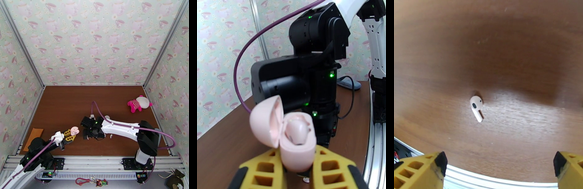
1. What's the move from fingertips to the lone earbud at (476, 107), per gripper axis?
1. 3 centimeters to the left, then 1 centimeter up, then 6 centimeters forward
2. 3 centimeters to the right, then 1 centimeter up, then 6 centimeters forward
1
